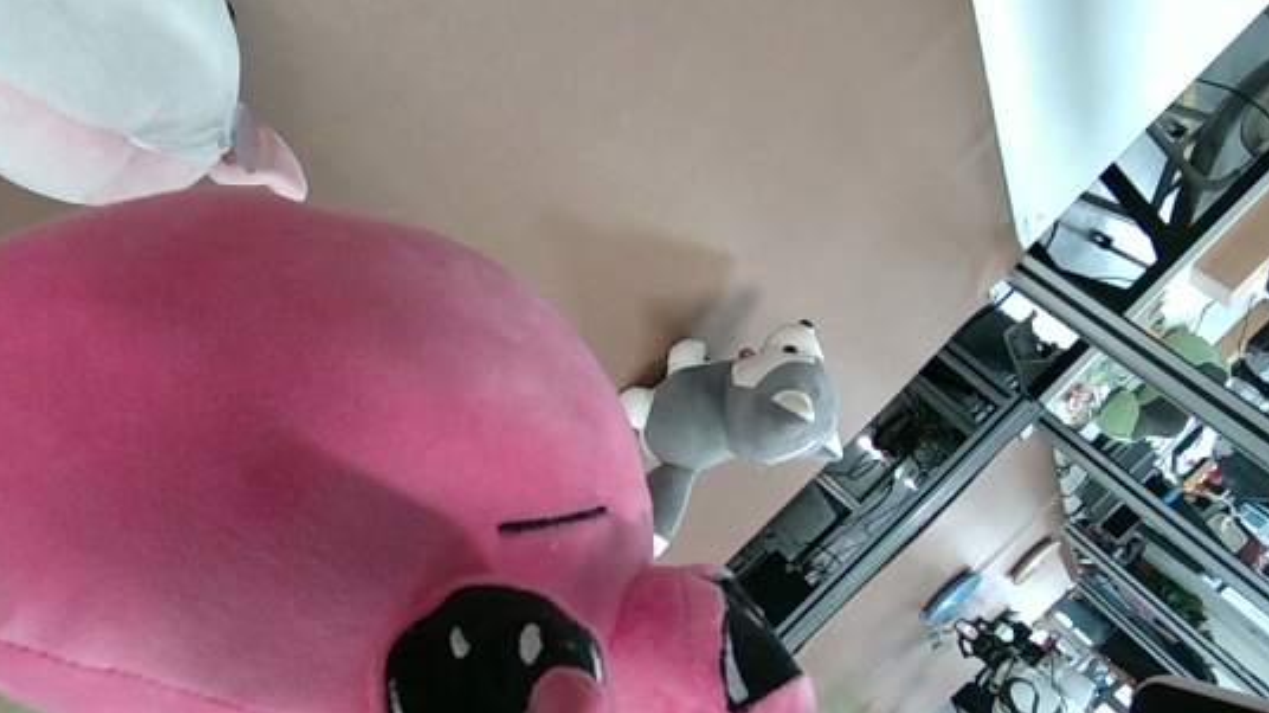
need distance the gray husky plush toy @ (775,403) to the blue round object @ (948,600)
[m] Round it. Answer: 1.79
